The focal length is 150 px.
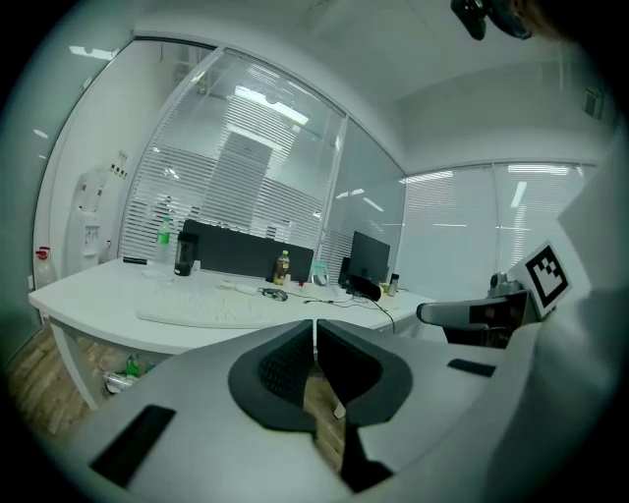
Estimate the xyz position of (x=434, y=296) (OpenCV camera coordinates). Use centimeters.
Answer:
(140.8, 53.7, 139.5)

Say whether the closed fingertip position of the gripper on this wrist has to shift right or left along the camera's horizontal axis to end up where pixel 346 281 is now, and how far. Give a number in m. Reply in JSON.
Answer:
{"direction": "right", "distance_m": 0.235}

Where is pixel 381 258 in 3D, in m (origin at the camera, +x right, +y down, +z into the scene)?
(0.674, 0.088, 1.379)

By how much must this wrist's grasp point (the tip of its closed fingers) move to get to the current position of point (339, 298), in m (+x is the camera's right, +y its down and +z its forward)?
(0.150, 0.235, 0.745)

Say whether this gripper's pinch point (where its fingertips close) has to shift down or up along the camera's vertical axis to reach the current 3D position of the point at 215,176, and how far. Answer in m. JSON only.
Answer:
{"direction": "up", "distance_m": 0.476}

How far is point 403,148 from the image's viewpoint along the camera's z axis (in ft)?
6.018

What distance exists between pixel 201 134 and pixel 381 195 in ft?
5.597

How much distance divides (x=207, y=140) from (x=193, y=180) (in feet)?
0.849

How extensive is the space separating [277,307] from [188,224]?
1.985 feet

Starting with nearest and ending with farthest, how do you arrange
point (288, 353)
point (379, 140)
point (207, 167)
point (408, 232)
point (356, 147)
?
point (288, 353) < point (207, 167) < point (356, 147) < point (379, 140) < point (408, 232)

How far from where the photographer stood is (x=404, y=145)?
1857 mm

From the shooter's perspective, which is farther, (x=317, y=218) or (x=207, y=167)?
(x=317, y=218)

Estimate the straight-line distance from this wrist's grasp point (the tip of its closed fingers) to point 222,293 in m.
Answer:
0.559

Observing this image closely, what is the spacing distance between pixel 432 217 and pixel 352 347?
217.4 centimetres

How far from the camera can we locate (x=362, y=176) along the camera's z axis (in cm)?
133.4

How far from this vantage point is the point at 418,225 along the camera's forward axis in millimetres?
1701

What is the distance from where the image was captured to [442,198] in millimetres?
1490

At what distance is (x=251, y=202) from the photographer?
842 mm

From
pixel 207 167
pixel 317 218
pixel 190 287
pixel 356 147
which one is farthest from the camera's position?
pixel 356 147

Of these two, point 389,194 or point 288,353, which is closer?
point 288,353

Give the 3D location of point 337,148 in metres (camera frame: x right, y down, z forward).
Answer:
(0.214, -0.888, 1.145)

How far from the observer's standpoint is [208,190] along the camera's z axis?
70.1 cm

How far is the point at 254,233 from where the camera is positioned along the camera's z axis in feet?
2.861

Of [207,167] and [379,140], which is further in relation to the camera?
[379,140]

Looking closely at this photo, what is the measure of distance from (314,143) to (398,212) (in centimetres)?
141.0

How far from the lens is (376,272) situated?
52.87 inches

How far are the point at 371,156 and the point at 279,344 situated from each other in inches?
72.54
